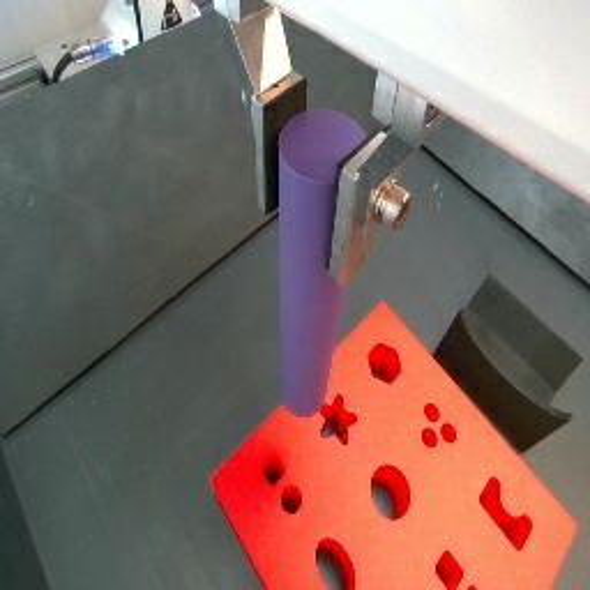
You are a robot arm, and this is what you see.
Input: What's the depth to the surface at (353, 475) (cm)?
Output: The surface at (353, 475) sits about 31.8 cm away.
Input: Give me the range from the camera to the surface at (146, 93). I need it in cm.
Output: I'd estimate 40.4 cm.
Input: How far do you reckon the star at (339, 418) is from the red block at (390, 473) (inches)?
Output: approx 2.4 in
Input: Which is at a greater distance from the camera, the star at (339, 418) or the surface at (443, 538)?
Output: the star at (339, 418)
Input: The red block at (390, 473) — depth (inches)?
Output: 13.1 in.
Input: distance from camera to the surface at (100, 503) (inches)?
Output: Its depth is about 13.5 in.
